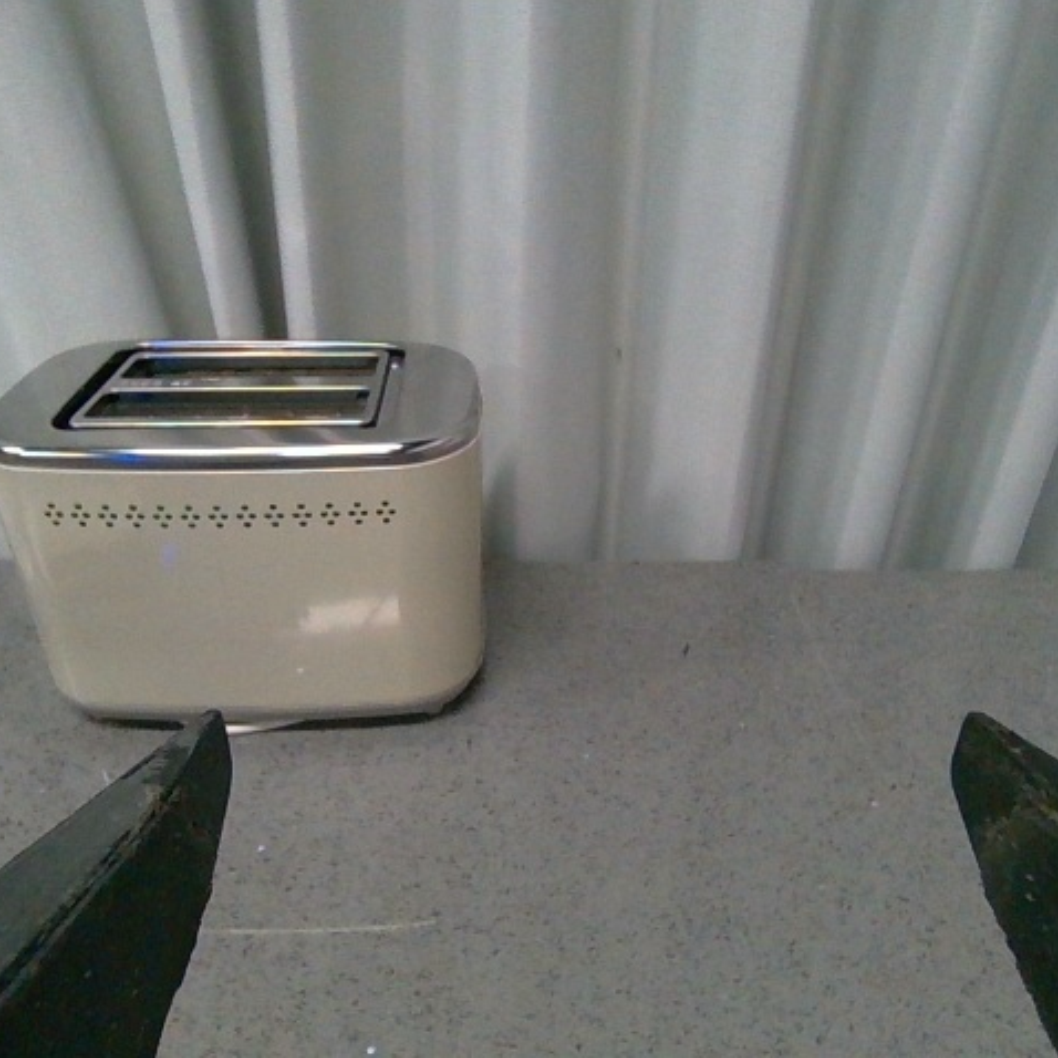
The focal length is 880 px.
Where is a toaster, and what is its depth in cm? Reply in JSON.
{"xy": [244, 563], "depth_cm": 43.8}
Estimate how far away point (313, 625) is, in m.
0.461
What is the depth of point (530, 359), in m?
0.607
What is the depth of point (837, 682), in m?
0.555
